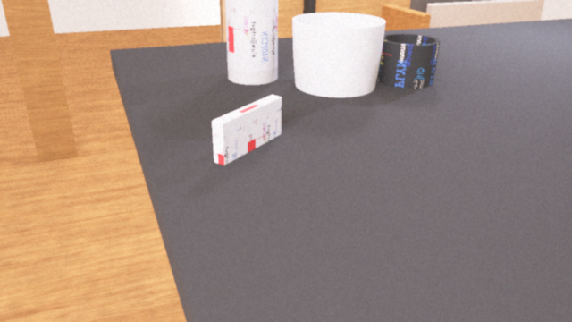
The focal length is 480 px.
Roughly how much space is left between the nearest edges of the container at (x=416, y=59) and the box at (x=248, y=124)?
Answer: 18.9 centimetres
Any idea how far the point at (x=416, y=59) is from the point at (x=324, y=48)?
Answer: 10.8 centimetres
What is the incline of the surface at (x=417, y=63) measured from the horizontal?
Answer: 89 degrees
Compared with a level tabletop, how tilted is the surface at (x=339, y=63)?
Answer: 86 degrees
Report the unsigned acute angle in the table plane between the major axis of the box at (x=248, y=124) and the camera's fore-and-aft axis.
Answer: 34 degrees
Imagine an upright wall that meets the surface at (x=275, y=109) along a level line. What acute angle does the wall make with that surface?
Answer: 0 degrees
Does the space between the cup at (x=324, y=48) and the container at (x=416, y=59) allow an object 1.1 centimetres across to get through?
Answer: no
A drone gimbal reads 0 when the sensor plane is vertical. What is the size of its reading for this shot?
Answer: 26 degrees
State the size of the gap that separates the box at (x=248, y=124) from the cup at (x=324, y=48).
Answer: 11.0 centimetres
